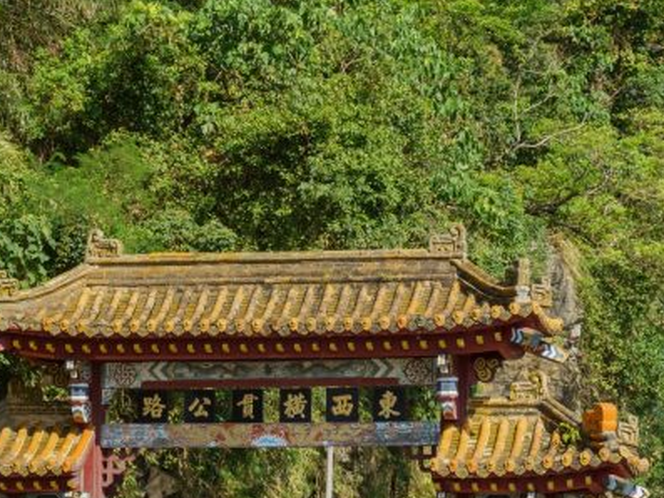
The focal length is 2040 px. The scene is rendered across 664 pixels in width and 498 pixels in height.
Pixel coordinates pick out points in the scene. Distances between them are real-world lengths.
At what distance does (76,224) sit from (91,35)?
11058 millimetres

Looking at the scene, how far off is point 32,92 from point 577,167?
20189 millimetres

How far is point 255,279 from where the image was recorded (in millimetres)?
33568

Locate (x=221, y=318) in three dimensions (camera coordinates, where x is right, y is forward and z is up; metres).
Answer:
(-1.77, 32.66, -1.11)

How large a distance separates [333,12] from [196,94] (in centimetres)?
581

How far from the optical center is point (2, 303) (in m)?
33.3

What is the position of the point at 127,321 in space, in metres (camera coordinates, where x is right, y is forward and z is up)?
(-3.29, 32.90, -1.17)

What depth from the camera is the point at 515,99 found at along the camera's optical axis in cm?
6251

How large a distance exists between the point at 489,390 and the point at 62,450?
29620mm

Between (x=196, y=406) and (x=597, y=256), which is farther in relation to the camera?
(x=597, y=256)

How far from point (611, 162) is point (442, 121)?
10.4m

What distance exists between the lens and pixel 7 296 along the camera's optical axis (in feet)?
109

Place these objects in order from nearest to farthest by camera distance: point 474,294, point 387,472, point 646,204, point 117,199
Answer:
point 474,294
point 117,199
point 387,472
point 646,204

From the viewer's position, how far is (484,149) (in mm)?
59678

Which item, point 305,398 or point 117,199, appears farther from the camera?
point 117,199

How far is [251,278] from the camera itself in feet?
110

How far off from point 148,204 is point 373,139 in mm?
5147

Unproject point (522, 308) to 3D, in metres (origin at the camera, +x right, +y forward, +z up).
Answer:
(2.90, 31.05, -0.90)

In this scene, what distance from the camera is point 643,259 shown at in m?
64.5

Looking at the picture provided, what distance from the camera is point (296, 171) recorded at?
148ft

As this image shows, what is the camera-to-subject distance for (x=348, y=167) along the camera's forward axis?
44406mm

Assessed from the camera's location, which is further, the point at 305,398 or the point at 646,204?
the point at 646,204

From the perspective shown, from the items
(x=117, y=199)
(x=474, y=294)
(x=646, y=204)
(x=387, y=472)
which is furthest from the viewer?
(x=646, y=204)
